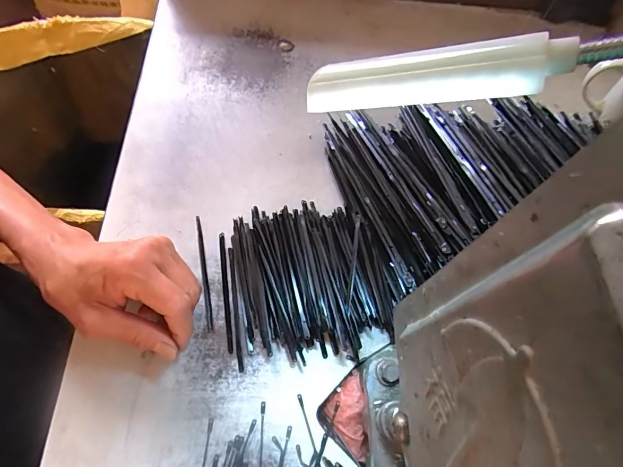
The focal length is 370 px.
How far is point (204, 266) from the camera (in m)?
0.304
